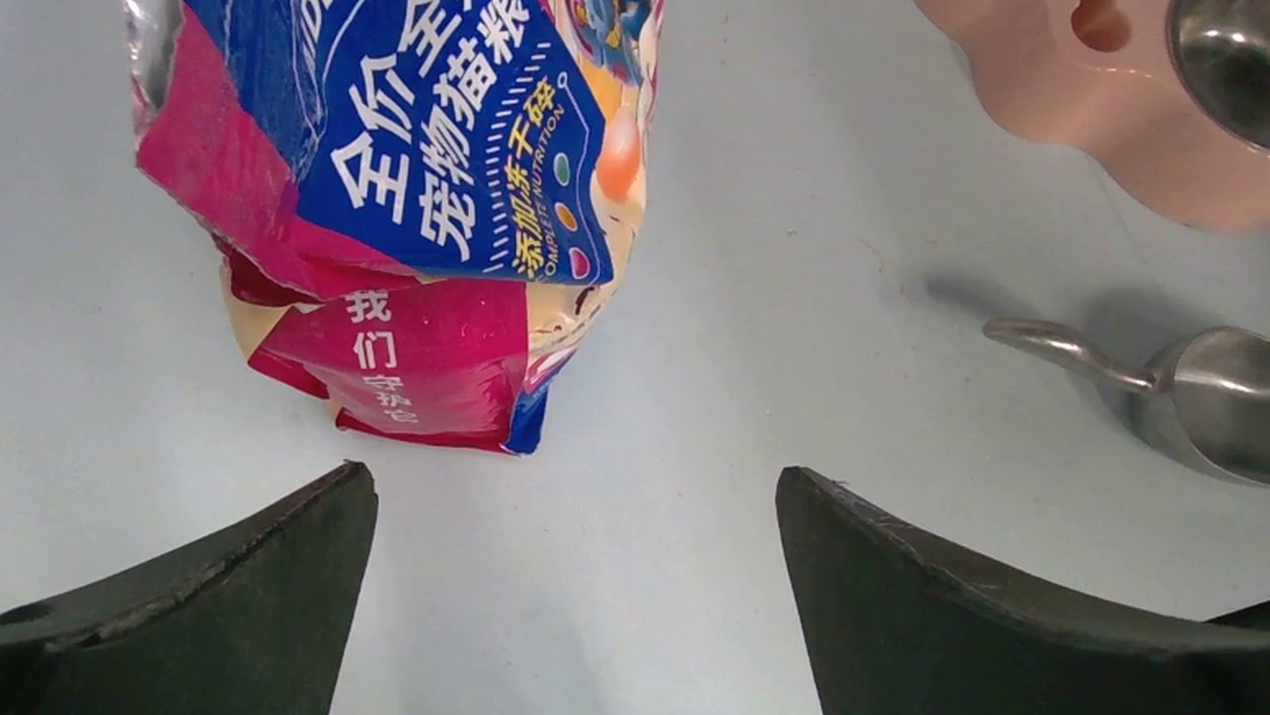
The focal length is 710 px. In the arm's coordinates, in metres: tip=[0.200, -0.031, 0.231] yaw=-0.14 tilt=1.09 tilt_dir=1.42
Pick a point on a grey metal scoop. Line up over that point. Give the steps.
Grey metal scoop: pixel (1200, 402)
Going straight down, the gripper lands at: (560, 519)
Offset right in the picture ≈ 0.349 m
Offset up in the picture ≈ 0.062 m
Picture right, in the arm's axes = (cos(yaw), sin(yaw)) = (cos(-0.14), sin(-0.14)) = (0.990, -0.140)
Picture up, in the arm's axes = (-sin(yaw), cos(yaw)) = (0.140, 0.990)
Move = offset right * picture right + offset up * picture up = 0.349 * (0.990, -0.140) + 0.062 * (0.140, 0.990) = (0.354, 0.013) m
New position = tip + move = (0.200, -0.031) + (0.354, 0.013) = (0.554, -0.018) m
Distance to move = sqrt(0.354^2 + 0.013^2) = 0.354 m
Lined up before the move (within 0.02 m)? 0.354 >= 0.02, so no
